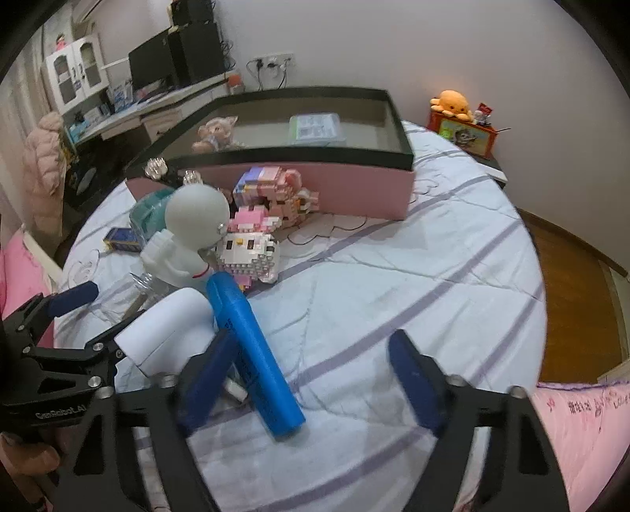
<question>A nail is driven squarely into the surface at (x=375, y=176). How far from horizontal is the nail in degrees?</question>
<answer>~1°</answer>
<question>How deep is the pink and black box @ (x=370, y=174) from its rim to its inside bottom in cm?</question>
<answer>~5.1 cm</answer>
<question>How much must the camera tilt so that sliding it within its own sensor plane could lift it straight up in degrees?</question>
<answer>~50°</answer>
